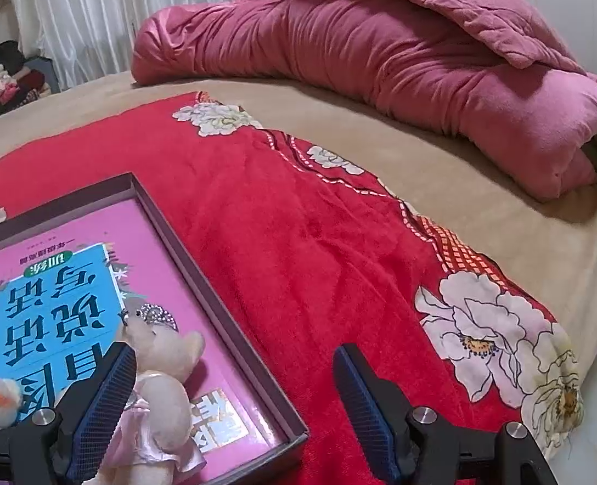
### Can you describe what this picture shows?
A shallow dark-edged box holding a pink and blue book and a plush toy sits on a red floral blanket on a bed, with pink bedding bundled behind it and gripper fingers in the foreground.

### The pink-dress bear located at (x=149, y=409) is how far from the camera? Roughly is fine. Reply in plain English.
I'd say 11 centimetres.

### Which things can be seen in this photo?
plush toy, book, shallow box, red floral blanket, rolled pink bedding, white curtain, gripper fingers

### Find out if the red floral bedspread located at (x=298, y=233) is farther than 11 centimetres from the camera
yes

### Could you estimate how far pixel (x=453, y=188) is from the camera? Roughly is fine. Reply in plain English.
Roughly 34 centimetres.

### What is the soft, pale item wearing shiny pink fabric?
It is a plush toy that looks like a teddy bear.

